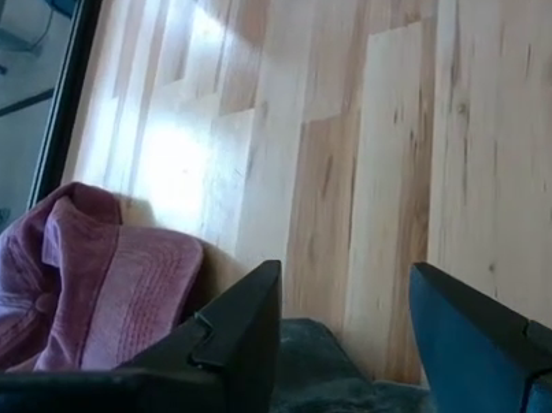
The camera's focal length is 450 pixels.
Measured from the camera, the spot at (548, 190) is 18.8 cm away.
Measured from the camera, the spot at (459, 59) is 23.1 cm away.
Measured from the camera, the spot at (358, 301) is 23.7 cm away.
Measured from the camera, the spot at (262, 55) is 33.7 cm away.
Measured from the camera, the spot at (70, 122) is 51.4 cm away.
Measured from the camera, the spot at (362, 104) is 26.6 cm away.
